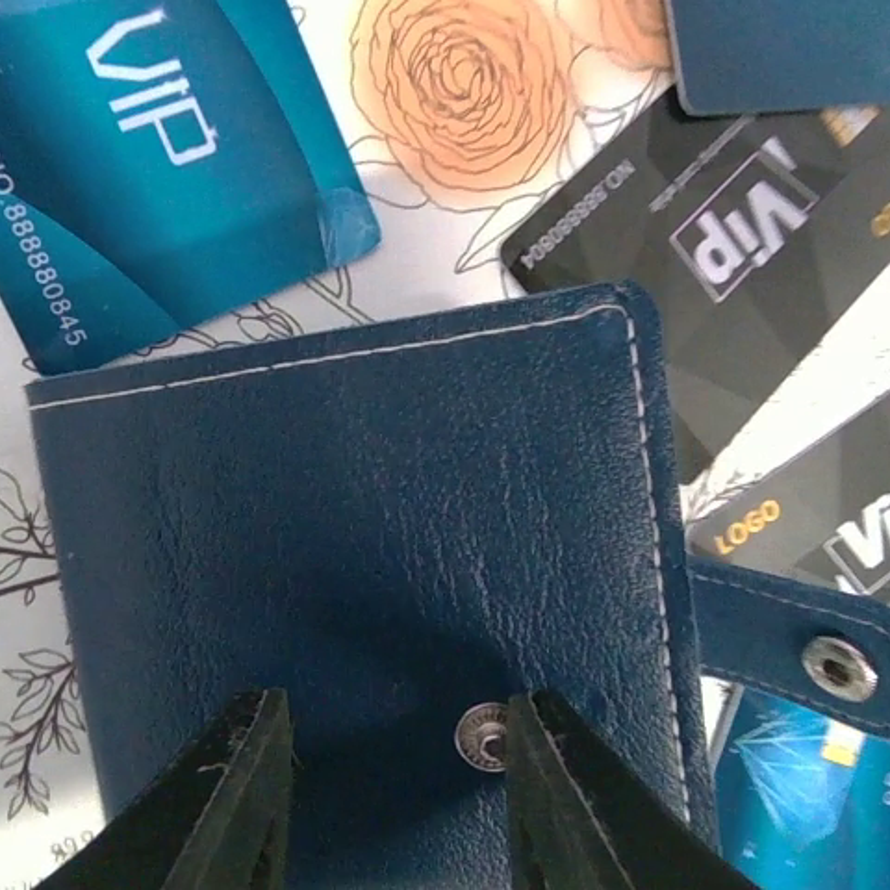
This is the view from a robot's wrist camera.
Operator: Which side of the frame, right or left, holds the blue VIP card at (822, 788)?
Robot: right
Operator: Looking from the camera, should the label 'the teal VIP card at (128, 128) is on the right of the blue VIP card at (822, 788)' be rejected?
Robot: yes
